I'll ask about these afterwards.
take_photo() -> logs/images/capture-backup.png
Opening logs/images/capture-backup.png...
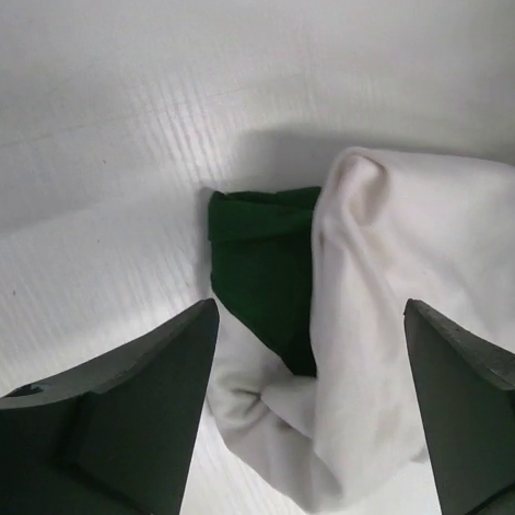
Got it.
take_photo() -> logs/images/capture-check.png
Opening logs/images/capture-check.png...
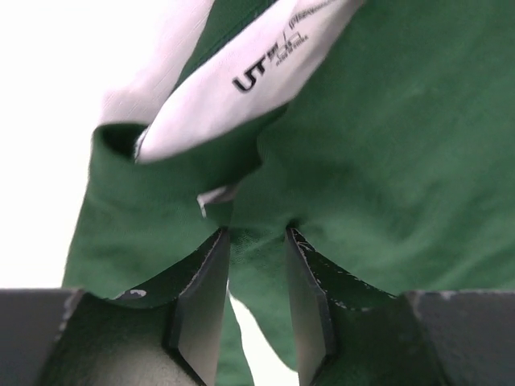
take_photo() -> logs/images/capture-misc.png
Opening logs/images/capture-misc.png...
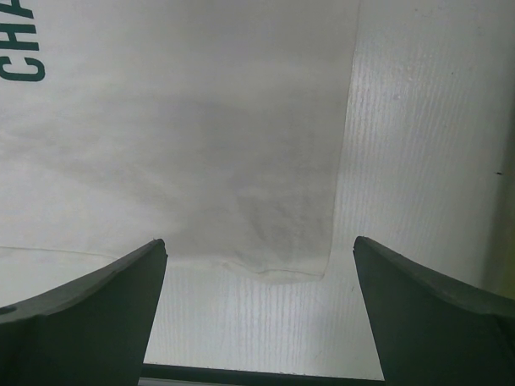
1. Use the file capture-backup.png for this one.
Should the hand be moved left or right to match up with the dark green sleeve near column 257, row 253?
left
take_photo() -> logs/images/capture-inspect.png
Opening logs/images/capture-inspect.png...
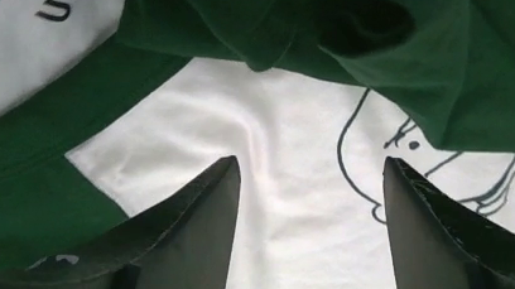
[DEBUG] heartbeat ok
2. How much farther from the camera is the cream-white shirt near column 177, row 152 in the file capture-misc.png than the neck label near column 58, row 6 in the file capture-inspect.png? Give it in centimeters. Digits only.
5.3
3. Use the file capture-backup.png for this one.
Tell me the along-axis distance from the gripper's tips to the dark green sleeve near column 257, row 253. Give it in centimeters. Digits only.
5.7
